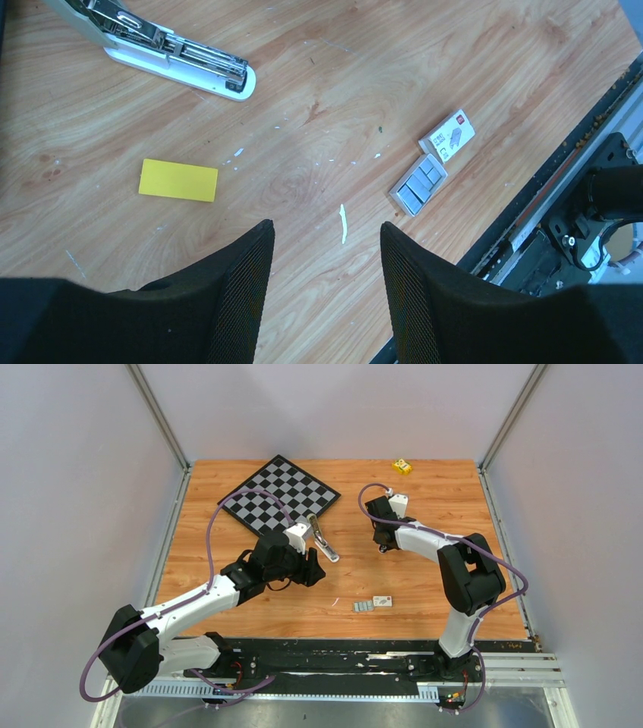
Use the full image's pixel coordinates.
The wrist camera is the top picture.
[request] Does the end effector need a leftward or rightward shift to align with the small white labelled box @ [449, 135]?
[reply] Right
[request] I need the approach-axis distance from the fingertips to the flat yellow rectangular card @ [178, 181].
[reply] 6.7 cm
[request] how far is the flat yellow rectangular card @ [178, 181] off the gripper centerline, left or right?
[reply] 10.6 cm left
